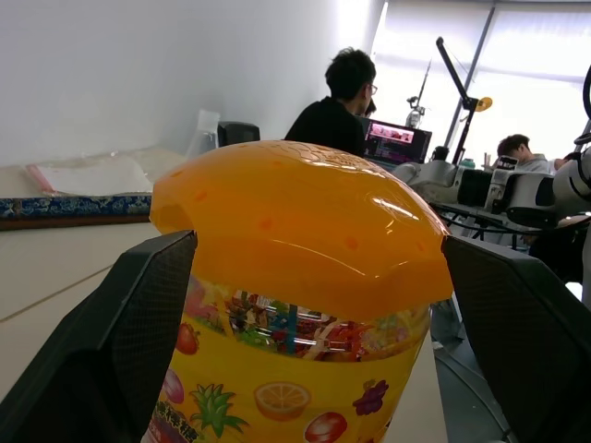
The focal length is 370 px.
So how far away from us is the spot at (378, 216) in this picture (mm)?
125 millimeters.
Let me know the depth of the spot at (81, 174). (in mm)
644 millimeters.
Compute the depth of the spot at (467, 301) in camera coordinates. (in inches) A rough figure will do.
3 inches.
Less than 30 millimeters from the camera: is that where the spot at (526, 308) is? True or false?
False.
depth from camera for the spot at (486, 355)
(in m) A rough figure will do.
0.08 meters.
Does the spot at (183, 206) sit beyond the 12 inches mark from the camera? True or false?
False.
